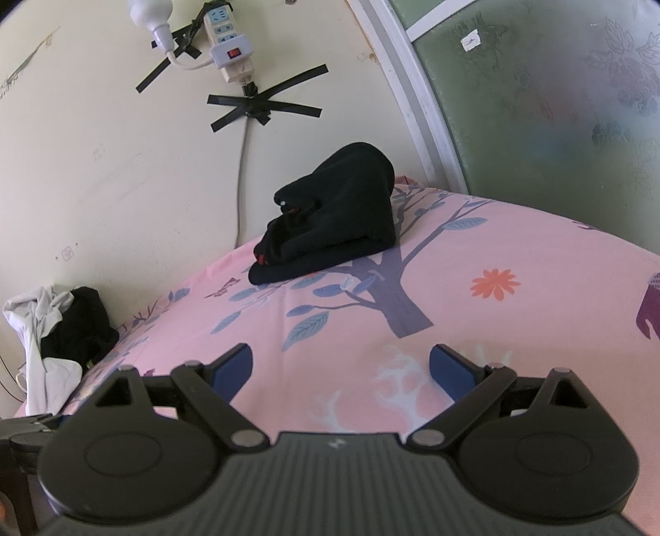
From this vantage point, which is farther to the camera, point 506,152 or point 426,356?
point 506,152

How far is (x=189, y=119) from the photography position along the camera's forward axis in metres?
0.463

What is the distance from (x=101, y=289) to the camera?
0.513 m

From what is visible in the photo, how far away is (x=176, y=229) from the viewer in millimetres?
521

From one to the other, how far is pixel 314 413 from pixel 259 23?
62.8 centimetres

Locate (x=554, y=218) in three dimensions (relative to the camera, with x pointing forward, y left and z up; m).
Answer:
(0.214, -0.185, 0.045)

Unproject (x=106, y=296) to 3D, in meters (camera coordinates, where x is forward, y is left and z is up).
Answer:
(0.521, 0.503, -0.056)

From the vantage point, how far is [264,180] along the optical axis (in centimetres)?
53.1

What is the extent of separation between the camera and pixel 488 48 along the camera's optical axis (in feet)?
0.881

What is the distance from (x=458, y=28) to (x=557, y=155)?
0.211m

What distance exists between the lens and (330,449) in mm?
52

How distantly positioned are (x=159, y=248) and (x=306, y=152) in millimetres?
338

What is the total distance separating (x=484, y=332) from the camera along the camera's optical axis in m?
0.154

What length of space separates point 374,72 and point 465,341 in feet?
1.802

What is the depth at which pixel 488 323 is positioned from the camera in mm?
159

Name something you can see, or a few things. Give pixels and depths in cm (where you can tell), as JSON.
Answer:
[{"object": "frosted glass window", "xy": [556, 103]}, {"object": "power strip", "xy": [227, 45], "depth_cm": 37.8}]

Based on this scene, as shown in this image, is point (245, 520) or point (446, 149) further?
point (446, 149)

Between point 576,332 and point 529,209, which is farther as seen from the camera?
point 529,209
